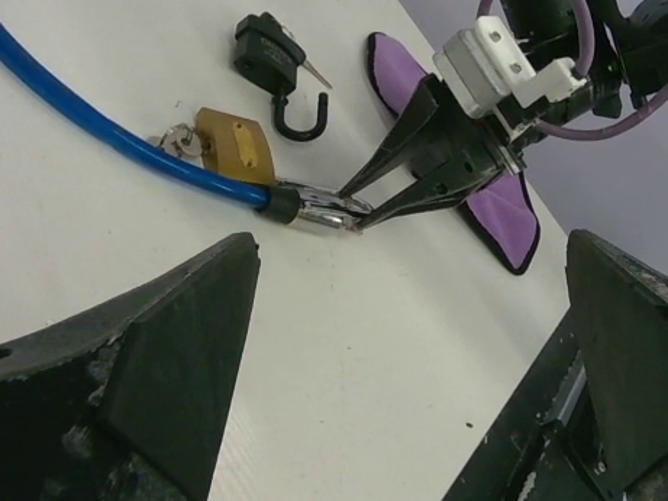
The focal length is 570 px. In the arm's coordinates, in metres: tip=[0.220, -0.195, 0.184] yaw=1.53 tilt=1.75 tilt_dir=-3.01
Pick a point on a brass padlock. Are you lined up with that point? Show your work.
Brass padlock: at (238, 152)
Going straight down, the gripper lands at: (114, 480)
Error right in the image ≈ -0.013 m (as if seen from straight overhead; perspective puts the point's pixel right of the landing spot)
Error up in the image ≈ 0.196 m
Image right, in the arm's axes = (cos(yaw), sin(yaw)) = (cos(1.53), sin(1.53)) = (0.041, 0.999)
Image up, in the arm's axes = (-sin(yaw), cos(yaw)) = (-0.999, 0.041)
Move = error right × image right + error up × image up = -0.013 × (0.041, 0.999) + 0.196 × (-0.999, 0.041) = (-0.196, -0.005) m
Goal = tip + move = (0.220, -0.195) + (-0.196, -0.005) = (0.024, -0.200) m
Length of the move = √((-0.196)² + (-0.005)²) = 0.196 m
Lined up (within 0.02 m)? 0.196 ≥ 0.02, so no
